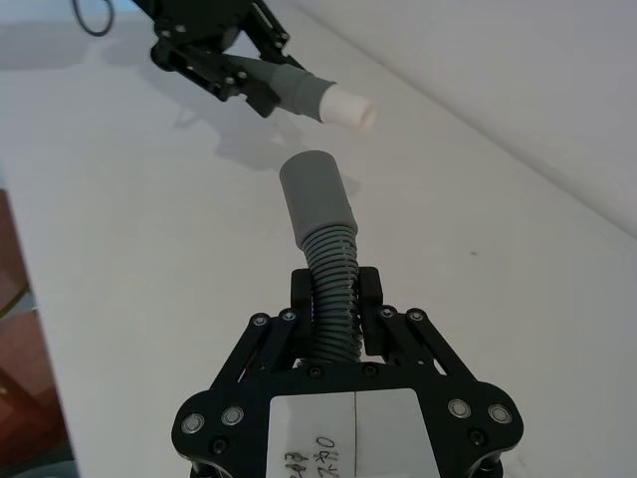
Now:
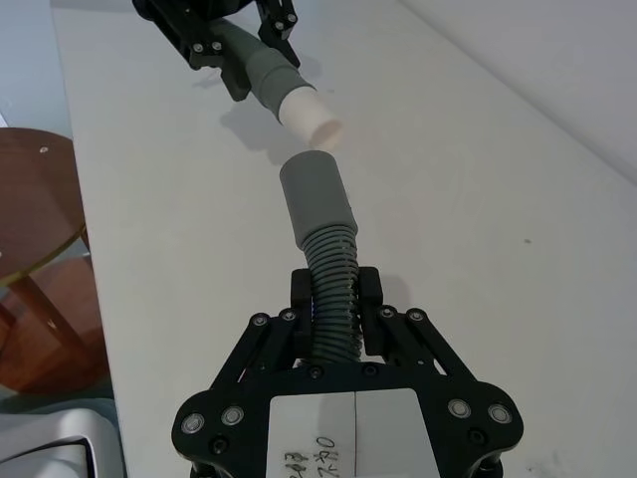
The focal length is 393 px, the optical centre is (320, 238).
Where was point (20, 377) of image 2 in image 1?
out of view
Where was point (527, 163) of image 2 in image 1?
[444, 174]
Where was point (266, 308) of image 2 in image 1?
[206, 362]
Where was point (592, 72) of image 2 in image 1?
[489, 83]
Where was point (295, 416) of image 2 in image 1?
moved
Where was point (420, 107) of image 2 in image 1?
[338, 128]
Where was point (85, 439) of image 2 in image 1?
out of view
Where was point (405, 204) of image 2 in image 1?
hidden
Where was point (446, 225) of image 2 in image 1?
[377, 246]
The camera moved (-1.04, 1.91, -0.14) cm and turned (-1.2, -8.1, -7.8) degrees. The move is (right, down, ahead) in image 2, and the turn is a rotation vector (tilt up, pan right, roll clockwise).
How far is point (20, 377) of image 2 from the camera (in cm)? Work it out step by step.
Match in image 1: out of view, so can't triangulate
Depth ≈ 71.7 cm
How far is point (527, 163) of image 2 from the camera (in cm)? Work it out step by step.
Match in image 1: (444, 174)
Lens distortion: small
Corrected for the turn = (444, 174) rotated by (1.2, 8.1, 7.8) degrees = (518, 184)
Shift in y = 184 − 163 = 21 px
Pixels from centre = 184 − 238 = -54 px
Depth = (focal length × move down − pixels from centre × move ahead) ÷ shift = (393 × 1.91 − (-54) × (-0.14)) ÷ 21 = (750.63 − 7.56) ÷ 21 = 743.07 ÷ 21 = 35.4 cm
